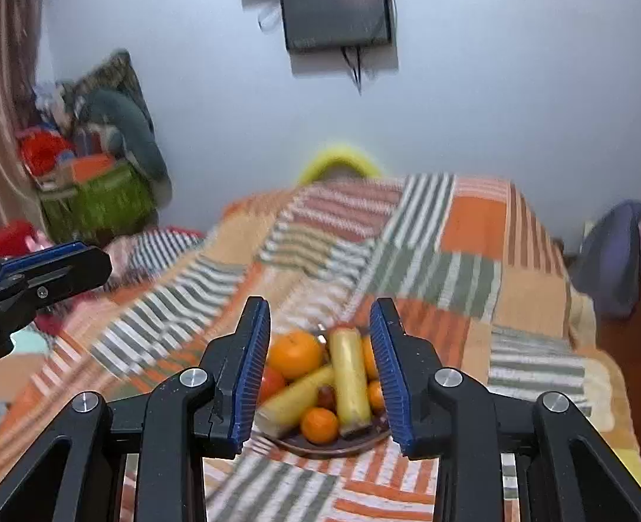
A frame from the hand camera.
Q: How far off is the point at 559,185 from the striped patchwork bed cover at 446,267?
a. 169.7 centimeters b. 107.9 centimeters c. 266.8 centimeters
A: b
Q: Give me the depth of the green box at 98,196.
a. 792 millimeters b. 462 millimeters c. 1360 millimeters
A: c
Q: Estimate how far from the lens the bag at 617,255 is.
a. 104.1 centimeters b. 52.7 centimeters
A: a
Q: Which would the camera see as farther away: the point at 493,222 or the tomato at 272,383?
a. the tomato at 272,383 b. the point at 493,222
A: b
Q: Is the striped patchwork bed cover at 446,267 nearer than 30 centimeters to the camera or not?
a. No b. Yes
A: a
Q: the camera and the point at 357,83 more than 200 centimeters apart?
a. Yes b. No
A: b
